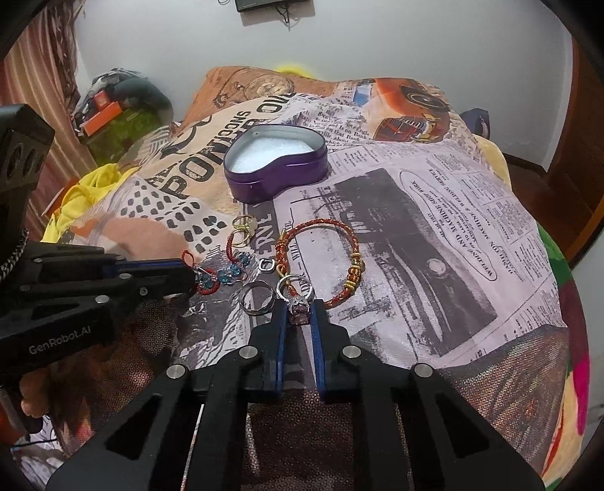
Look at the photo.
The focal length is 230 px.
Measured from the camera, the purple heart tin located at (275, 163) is 194mm away.
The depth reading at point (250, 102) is 349mm.
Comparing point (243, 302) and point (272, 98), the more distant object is point (272, 98).
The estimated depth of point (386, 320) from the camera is 114mm.
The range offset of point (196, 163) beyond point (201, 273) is 83mm.
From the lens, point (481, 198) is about 167mm away.
